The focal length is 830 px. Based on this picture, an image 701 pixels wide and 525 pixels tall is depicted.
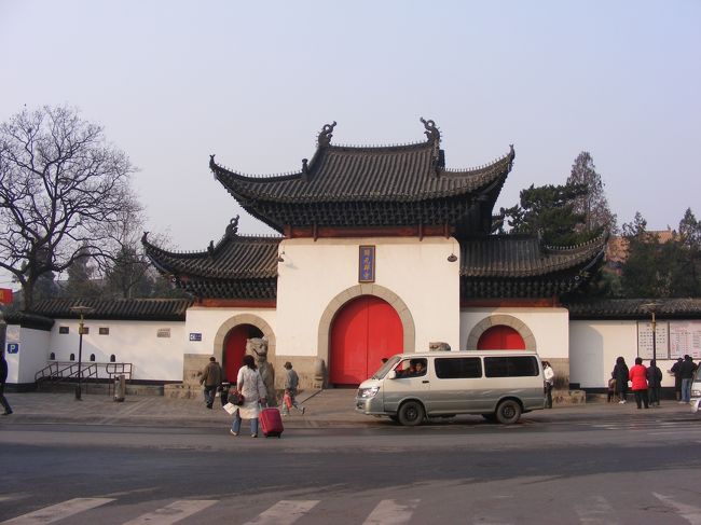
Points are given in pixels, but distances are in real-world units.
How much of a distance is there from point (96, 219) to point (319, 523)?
3465cm

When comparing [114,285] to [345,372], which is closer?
[345,372]

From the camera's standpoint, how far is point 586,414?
71.5ft

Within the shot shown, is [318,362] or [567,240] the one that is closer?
[318,362]

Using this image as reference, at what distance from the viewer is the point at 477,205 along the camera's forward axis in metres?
27.4

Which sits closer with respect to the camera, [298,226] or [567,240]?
[298,226]

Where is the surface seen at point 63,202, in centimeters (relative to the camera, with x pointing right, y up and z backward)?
(-1353, 284, -3928)

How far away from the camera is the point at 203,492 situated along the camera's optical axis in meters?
9.74

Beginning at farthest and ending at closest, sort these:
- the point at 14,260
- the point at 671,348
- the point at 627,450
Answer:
the point at 14,260 > the point at 671,348 > the point at 627,450

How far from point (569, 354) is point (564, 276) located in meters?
2.72

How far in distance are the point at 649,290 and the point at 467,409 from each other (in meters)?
28.5

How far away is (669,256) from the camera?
45.9 meters

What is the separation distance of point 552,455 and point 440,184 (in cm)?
1582

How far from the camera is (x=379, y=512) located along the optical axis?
8.58m

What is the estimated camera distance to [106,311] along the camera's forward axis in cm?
3061

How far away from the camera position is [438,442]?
15117mm

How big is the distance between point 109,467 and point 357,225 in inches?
671

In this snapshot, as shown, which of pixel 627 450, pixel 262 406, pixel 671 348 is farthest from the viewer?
pixel 671 348

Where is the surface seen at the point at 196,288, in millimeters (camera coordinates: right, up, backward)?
(-5326, -897, -28922)

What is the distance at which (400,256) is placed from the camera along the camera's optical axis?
90.0ft

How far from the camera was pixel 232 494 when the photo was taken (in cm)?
963

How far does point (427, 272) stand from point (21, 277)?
841 inches

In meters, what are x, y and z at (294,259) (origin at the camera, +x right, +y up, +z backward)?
(-1.86, 0.11, -27.95)
